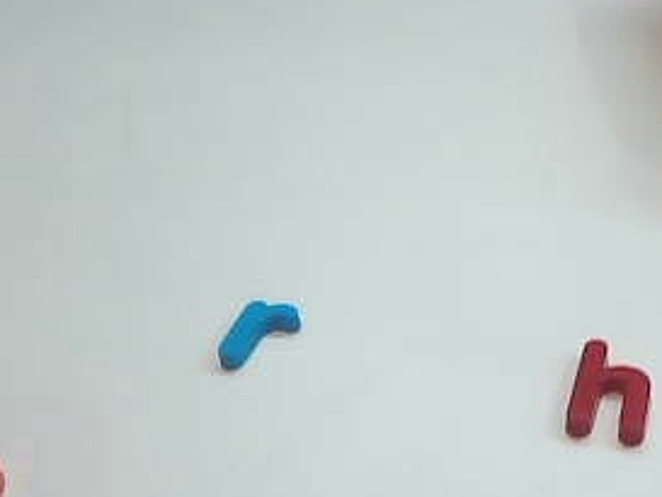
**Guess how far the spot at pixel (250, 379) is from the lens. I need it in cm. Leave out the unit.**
31.2

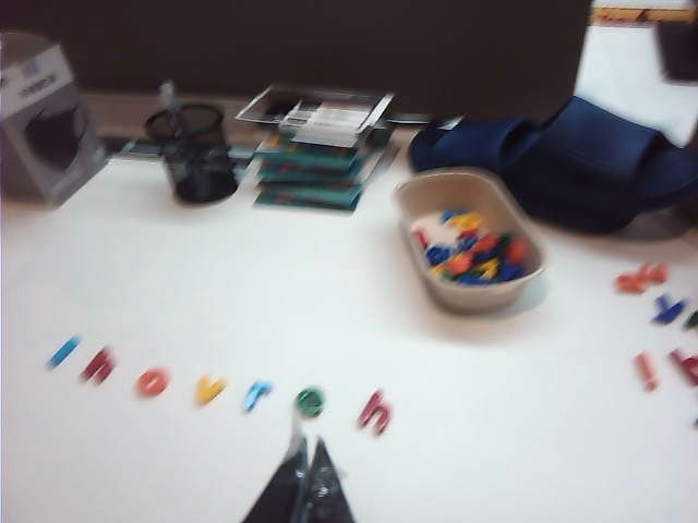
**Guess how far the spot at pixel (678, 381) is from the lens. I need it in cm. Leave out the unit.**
38.8

